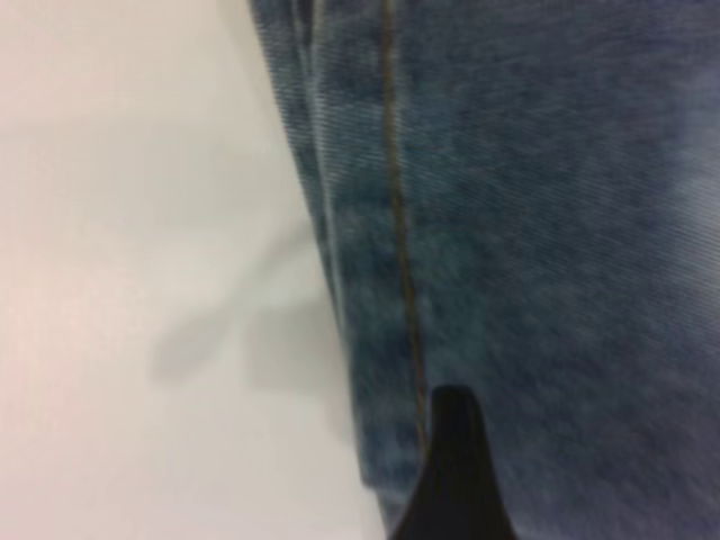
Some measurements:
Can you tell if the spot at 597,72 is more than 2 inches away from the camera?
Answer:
Yes.
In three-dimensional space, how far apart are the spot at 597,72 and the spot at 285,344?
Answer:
Roughly 3.2 inches.
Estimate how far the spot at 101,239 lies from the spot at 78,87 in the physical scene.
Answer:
Roughly 1.2 inches.
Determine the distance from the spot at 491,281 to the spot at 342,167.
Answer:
Roughly 1.5 inches.
